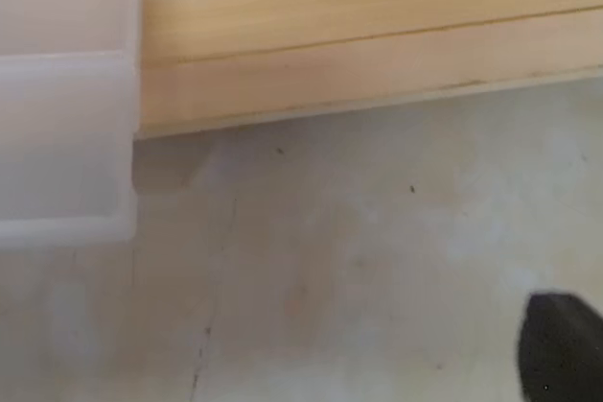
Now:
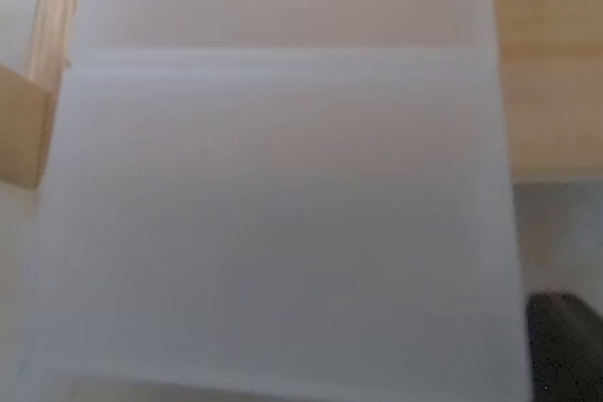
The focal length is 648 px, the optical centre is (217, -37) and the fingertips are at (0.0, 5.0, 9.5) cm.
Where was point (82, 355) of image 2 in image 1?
out of view
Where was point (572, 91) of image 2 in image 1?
[193, 81]
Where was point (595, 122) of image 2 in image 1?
[200, 95]
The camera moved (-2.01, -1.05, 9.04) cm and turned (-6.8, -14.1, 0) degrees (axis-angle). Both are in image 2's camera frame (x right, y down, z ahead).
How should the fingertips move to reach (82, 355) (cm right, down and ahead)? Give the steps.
Match in image 1: out of view, so can't triangulate
Depth by eye ≈ 9.3 cm
Right of the camera ≈ -2.0 cm
Down from the camera ≈ 5.3 cm
From the fingertips = (right, down, depth) − fingertips = (-2.0, 5.3, 9.3) − (0.0, 5.0, 9.5) = (-2.0, 0.3, -0.2) cm
Between the fingers? yes
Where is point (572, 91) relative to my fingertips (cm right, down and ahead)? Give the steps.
Match in image 1: (193, 81)
Lens distortion: small
Corrected for the turn = (193, 81) rotated by (6.8, 14.1, 0) degrees = (354, 4)
Parallax in x = 354 − 572 = -218 px
Pixels from centre = 354 − 217 = 137 px
Depth = (focal length × move right − pixels from centre × move ahead) / parallax = (648 × (-2.01) − 137 × 9.04) / (-218) = (-1302.48 − 1238.48) / (-218) = -2540.96 / (-218) = 11.7 cm
Right of the camera = (x − centre x) × depth / focal length = (572 − 217) × 11.7 / 648 = 6.4 cm
Down from the camera = (y − centre y) × depth / focal length = (91 − (-37)) × 11.7 / 648 = 2.3 cm
From the fingertips = (right, down, depth) − fingertips = (6.4, 2.3, 11.7) − (0.0, 5.0, 9.5) = (6.4, -2.7, 2.2) cm
Between the fingers? no
